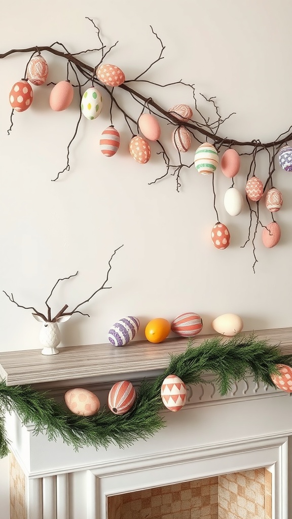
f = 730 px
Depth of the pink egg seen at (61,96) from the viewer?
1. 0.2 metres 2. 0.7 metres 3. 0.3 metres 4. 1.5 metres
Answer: 4.
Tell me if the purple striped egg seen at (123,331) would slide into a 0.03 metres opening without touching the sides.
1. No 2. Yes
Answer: 1.
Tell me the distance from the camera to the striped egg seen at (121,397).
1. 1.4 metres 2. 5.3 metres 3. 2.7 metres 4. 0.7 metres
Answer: 1.
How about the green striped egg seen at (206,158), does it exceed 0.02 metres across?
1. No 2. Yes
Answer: 2.
